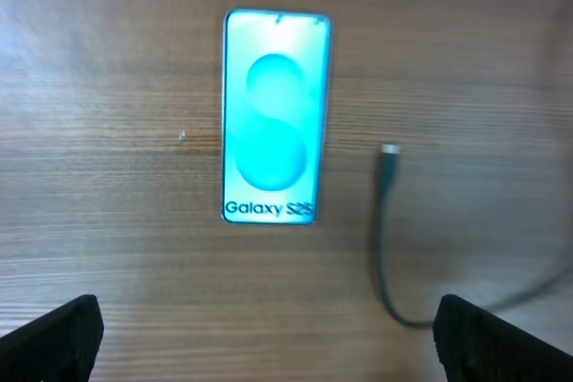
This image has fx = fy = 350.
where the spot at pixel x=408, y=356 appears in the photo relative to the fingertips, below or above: below
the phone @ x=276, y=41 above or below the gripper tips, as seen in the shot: above
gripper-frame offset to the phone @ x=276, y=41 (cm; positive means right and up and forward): [+0.4, +6.1, +17.8]
